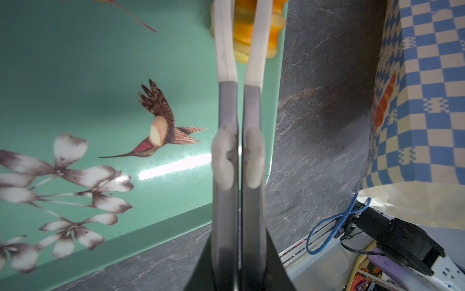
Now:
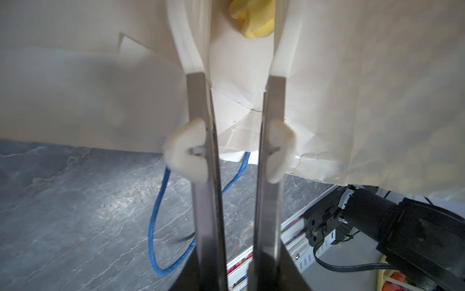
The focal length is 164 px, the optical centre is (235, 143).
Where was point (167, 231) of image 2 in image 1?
[292, 215]
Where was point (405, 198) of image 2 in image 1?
[395, 218]
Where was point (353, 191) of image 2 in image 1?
[365, 208]
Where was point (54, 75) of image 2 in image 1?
[297, 141]
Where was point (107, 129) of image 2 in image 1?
[298, 164]
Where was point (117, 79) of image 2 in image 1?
[311, 143]
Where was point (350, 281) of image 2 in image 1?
[340, 267]
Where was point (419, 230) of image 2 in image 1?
[403, 235]
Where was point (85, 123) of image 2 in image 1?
[294, 161]
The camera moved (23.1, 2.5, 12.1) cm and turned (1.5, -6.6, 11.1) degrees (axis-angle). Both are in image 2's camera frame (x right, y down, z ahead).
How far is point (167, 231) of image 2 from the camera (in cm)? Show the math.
Match in image 1: (292, 215)
Lens distortion: small, but non-square pixels can throw off triangulation
Estimated depth ~ 16.4 cm
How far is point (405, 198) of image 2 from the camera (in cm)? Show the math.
Match in image 1: (395, 218)
Lens distortion: small
Corrected for the turn = (395, 218) rotated by (-1.5, 6.6, -11.1) degrees = (453, 195)
Parallax in x = 453 - 405 = 48 px
Pixels from centre = 453 - 235 = 218 px
Depth = (focal length * move right - pixels from centre * move ahead) / parallax = (164 * 23.1 - 218 * 12.1) / 48 = (3788.4 - 2637.8) / 48 = 1150.6 / 48 = 24.0 cm
